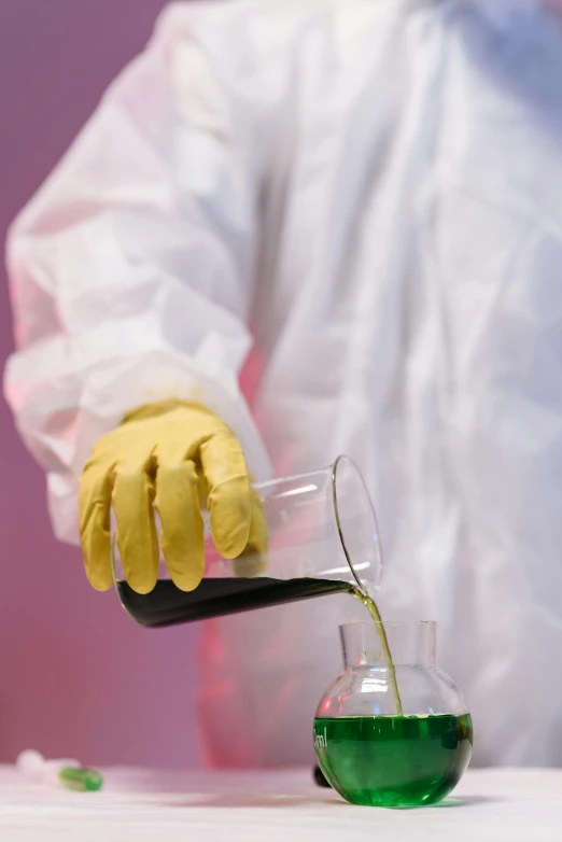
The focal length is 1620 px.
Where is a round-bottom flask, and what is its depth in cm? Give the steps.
Pixel: (392, 720)
Endpoints: (383, 623), (398, 807)
Size in the image = √((398 − 383)² + (807 − 623)²) = 185 px
Actual size ≈ 9.3 cm
Depth = focal length × actual size / size in the image = 1620 × 9.3 / 185 = 81.4 cm
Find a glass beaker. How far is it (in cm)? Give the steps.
Pixel: (291, 561)
Endpoints: (129, 613), (373, 514)
Size in the image = √((373 − 129)² + (613 − 514)²) = 263 px
Actual size ≈ 14.7 cm
Depth = focal length × actual size / size in the image = 1620 × 14.7 / 263 = 90.5 cm
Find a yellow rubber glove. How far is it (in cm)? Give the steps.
Pixel: (178, 491)
Endpoints: (87, 569), (234, 437)
Size in the image = √((234 − 87)² + (569 − 437)²) = 198 px
Actual size ≈ 11.6 cm
Depth = focal length × actual size / size in the image = 1620 × 11.6 / 198 = 94.9 cm
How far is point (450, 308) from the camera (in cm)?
124.8
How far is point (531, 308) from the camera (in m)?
1.229
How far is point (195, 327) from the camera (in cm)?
119.6
